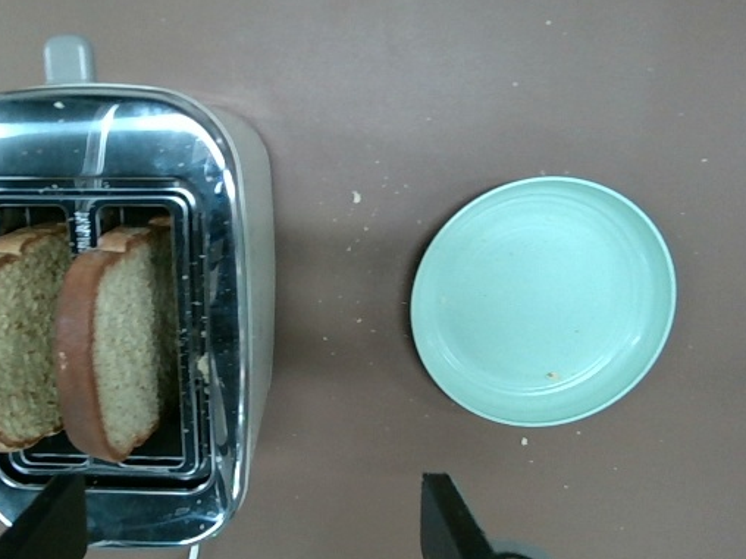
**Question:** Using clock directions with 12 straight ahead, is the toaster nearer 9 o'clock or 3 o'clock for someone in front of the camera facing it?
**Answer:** 3 o'clock

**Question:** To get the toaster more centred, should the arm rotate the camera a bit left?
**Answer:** Yes

